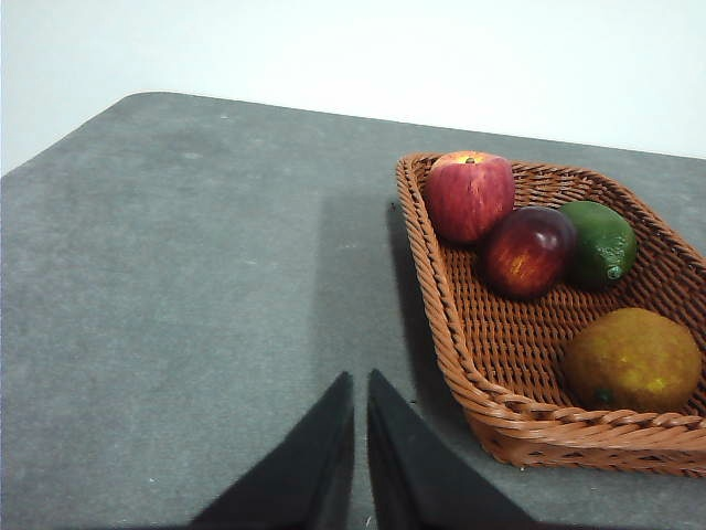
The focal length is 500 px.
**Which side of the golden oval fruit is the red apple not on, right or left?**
Right.

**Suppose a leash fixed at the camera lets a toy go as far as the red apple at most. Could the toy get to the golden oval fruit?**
Yes.

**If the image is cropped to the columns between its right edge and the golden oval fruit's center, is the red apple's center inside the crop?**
No.

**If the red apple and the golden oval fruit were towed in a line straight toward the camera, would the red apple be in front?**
No.

